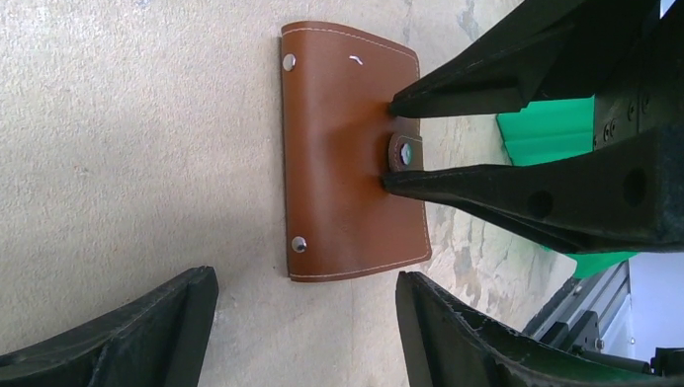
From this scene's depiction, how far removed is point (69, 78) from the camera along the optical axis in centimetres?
12.3

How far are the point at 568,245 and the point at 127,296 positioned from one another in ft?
0.50

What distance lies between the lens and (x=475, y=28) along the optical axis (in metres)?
0.32

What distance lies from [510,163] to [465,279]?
11.4 centimetres

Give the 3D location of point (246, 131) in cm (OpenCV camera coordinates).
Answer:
(-3.8, -2.4, 16.8)

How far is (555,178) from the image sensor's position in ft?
0.38

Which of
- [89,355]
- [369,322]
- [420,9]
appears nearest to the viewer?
[89,355]

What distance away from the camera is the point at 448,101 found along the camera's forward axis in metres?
0.17

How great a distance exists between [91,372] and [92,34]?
0.10 meters

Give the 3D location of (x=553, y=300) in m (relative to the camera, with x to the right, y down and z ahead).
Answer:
(0.208, 0.106, 0.424)

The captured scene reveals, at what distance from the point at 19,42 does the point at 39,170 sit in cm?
3.5

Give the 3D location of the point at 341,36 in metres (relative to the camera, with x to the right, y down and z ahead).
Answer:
(0.000, -0.064, 0.176)

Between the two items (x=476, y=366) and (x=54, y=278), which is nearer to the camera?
(x=476, y=366)

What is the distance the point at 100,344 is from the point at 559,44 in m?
0.14

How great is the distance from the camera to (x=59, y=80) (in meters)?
0.12

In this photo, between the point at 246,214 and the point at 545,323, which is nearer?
the point at 246,214

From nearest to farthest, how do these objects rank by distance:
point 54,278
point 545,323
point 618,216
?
1. point 618,216
2. point 54,278
3. point 545,323

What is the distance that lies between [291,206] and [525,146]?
0.743ft

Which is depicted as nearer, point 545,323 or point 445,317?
point 445,317

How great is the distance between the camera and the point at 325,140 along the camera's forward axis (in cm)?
17.0

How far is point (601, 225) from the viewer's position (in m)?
0.10

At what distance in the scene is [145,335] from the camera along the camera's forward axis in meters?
0.09

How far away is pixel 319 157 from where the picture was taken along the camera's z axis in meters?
0.17
